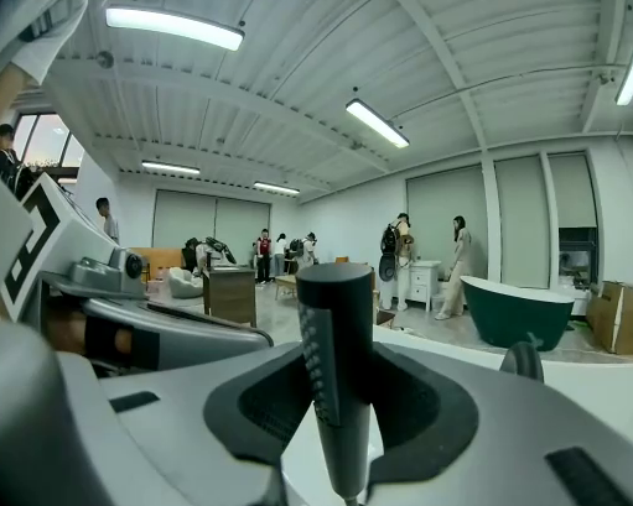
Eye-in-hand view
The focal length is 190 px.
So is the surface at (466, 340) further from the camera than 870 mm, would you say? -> Yes
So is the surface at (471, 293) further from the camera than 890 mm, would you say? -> Yes
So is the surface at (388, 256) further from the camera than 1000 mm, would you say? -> Yes
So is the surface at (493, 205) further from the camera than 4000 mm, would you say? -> No
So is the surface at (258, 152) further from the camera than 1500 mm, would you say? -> Yes
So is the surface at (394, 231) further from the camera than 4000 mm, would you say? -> No
